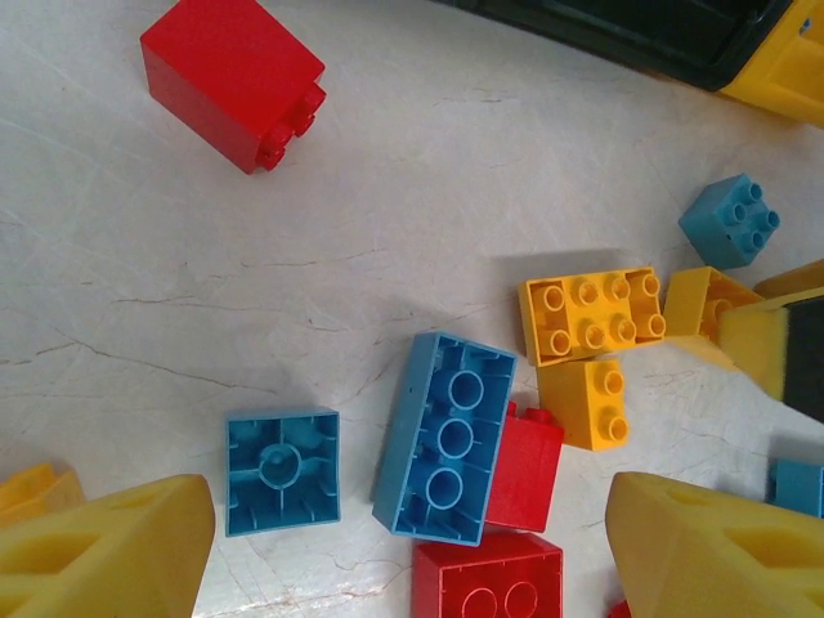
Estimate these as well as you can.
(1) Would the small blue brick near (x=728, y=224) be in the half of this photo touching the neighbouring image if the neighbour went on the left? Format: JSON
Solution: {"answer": "no"}
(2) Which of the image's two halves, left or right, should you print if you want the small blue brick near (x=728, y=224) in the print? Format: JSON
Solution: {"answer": "right"}
